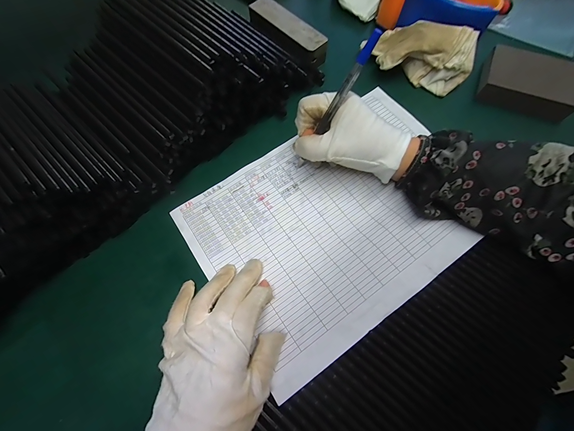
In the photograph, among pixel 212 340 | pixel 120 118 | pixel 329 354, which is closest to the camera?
pixel 212 340

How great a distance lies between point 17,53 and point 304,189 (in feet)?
1.431

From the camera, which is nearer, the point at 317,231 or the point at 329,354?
the point at 329,354

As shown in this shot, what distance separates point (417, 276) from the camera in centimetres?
24.4

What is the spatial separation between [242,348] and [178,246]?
0.416 ft

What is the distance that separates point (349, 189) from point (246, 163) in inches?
4.67

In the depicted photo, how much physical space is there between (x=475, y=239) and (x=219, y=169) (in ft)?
0.895

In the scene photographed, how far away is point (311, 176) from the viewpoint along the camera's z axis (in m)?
0.298

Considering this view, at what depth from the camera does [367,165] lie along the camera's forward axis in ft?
0.832

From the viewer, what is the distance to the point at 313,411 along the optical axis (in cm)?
21.6

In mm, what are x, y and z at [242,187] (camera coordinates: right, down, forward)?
(-49, -30, 295)

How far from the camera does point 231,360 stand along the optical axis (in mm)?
191

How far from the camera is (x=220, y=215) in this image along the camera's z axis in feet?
0.930

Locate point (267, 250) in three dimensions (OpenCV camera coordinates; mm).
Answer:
(-20, 35, 269)

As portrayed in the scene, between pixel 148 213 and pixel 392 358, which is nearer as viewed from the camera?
pixel 392 358

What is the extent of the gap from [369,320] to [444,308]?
0.229ft

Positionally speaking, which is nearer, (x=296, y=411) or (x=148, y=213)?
(x=296, y=411)

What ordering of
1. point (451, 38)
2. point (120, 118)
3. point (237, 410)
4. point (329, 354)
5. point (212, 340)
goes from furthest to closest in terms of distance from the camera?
point (451, 38)
point (120, 118)
point (329, 354)
point (212, 340)
point (237, 410)

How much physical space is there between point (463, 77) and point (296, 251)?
11.42 inches

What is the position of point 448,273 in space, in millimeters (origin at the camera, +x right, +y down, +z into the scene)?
(150, 54, 251)

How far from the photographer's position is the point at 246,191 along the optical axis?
0.962ft

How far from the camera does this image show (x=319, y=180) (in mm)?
295

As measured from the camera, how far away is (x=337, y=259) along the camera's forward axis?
0.852 feet
